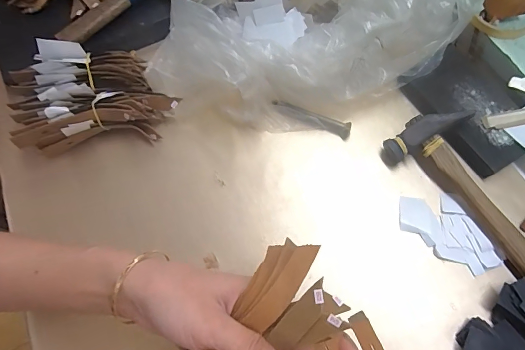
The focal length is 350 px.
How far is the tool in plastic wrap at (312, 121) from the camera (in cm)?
39.5
